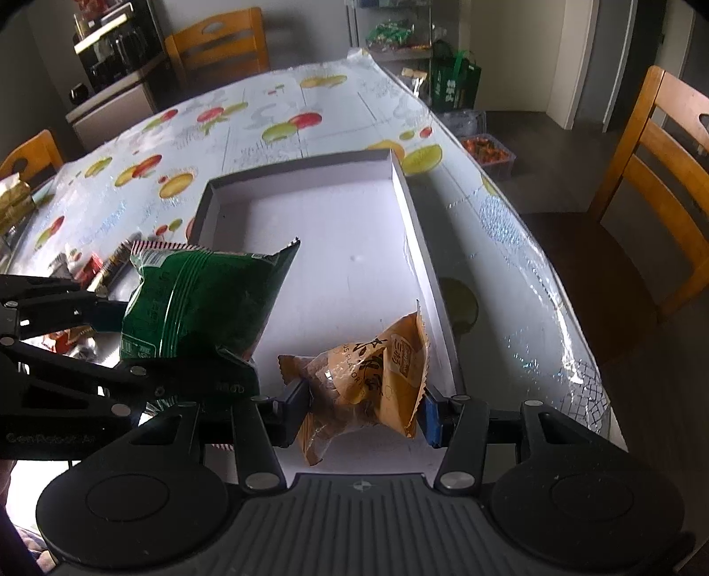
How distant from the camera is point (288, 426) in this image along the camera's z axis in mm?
97

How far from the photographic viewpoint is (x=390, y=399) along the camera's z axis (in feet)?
0.39

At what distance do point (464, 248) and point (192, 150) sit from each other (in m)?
0.43

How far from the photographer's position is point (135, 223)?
349mm

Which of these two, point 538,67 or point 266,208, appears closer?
point 266,208

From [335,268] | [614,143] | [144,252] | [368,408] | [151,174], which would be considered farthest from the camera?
[614,143]

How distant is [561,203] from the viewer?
1.33 meters

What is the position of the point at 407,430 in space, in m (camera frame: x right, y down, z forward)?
(0.017, 0.047, 0.115)

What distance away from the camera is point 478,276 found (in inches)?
9.60

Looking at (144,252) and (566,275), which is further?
(566,275)

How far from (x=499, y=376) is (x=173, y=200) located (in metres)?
0.41

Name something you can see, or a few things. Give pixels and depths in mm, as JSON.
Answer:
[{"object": "shallow rectangular white cardboard tray", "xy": [408, 209], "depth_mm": 259}, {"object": "glossy fruit-print oilcloth", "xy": [310, 98], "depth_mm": 465}]

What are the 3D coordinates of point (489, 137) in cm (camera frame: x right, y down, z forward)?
(64.5, -84.6, 143.5)

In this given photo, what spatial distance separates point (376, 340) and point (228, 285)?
0.08m

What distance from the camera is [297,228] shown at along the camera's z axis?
0.976 ft

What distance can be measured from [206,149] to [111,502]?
1.645 ft

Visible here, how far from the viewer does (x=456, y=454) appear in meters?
0.07

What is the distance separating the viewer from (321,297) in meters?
0.26
